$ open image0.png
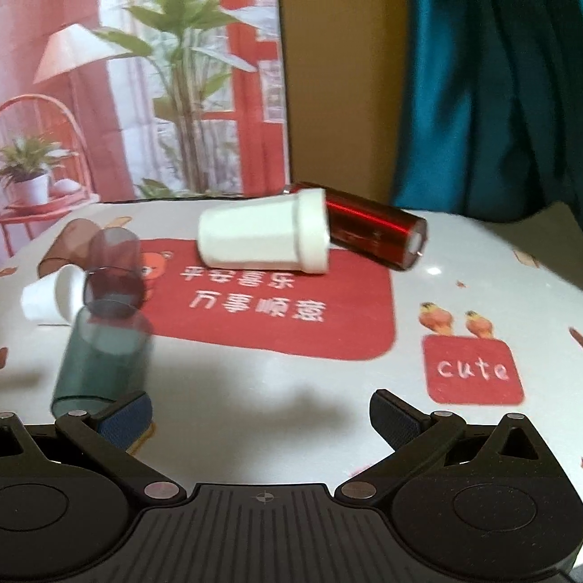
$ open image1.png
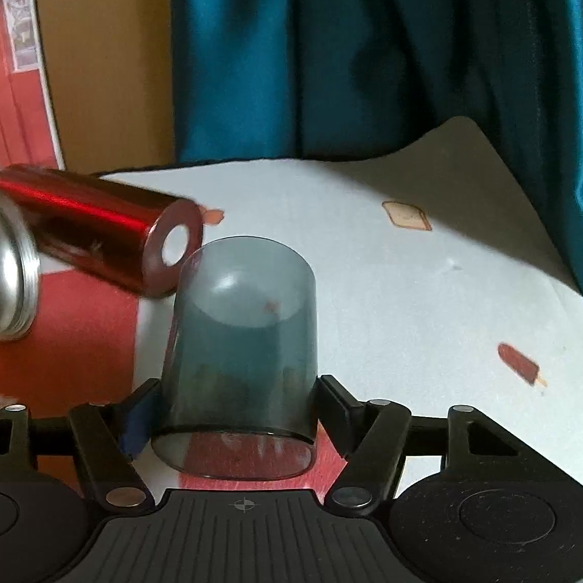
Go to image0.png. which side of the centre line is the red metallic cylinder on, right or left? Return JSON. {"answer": "right"}
